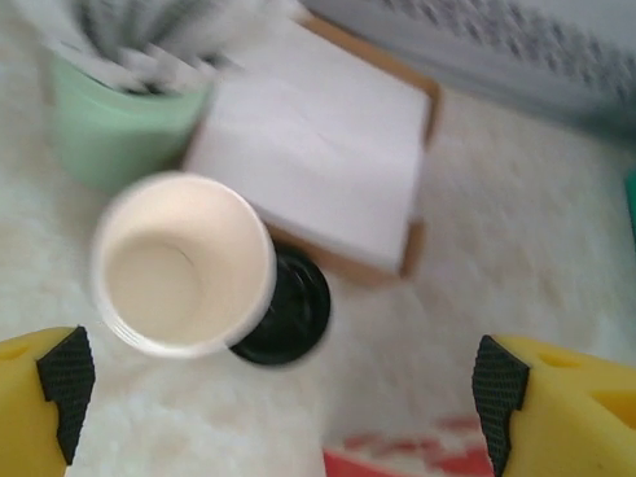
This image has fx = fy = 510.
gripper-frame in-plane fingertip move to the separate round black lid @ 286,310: right 0.3cm and down 20.5cm
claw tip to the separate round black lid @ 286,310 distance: 31.9cm
